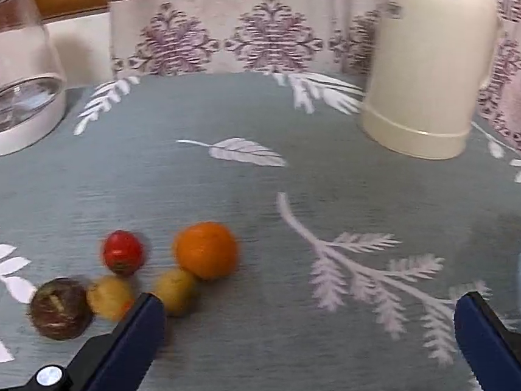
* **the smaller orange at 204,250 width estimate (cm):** 4
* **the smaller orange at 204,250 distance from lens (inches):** 8
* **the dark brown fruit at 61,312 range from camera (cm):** 17
